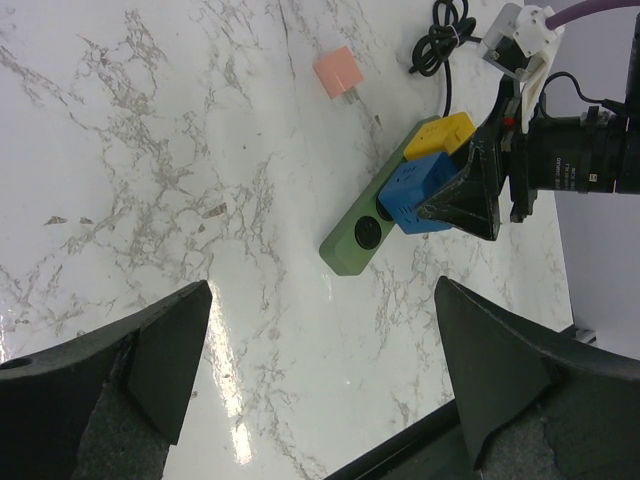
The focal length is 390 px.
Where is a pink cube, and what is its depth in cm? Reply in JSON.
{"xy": [338, 72], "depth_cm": 42.5}
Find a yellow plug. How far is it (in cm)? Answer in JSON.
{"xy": [445, 134], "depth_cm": 42.2}
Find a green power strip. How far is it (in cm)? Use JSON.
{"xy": [350, 247], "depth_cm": 41.6}
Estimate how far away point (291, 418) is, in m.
0.399
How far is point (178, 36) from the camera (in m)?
0.359
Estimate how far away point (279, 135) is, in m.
0.410
